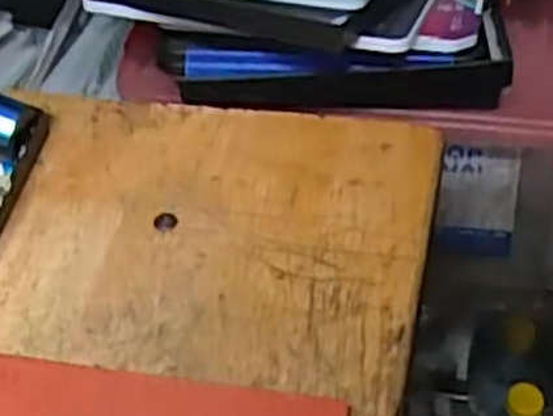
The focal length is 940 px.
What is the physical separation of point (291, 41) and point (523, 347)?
478 millimetres

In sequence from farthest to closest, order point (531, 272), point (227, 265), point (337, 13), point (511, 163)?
point (531, 272), point (511, 163), point (337, 13), point (227, 265)

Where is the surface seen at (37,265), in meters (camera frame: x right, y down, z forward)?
(-0.105, 0.025, 0.410)

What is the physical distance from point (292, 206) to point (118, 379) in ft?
0.373

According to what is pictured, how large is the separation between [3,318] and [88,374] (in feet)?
0.176

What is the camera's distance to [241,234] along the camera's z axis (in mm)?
413

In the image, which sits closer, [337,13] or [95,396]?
[95,396]

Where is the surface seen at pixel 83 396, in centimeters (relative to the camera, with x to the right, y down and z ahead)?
(-7.4, 7.2, 35.6)

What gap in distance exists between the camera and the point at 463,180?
535mm

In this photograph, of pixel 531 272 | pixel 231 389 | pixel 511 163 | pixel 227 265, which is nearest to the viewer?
pixel 231 389

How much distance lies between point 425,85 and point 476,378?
0.522m

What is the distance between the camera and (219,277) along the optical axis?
0.398 metres

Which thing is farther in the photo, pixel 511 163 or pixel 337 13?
pixel 511 163

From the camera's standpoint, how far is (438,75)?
47.2 centimetres

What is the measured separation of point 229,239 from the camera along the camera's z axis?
16.22 inches

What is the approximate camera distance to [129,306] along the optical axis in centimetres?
39.2

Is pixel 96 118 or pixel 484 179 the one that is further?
pixel 484 179

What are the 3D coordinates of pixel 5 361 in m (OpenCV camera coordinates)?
(-0.108, 0.061, 0.371)

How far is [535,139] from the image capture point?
0.489 metres

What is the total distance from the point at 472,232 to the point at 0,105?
0.938 feet

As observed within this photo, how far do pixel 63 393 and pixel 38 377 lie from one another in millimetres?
14

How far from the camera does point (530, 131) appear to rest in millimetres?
486

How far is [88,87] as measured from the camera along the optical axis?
0.633 metres
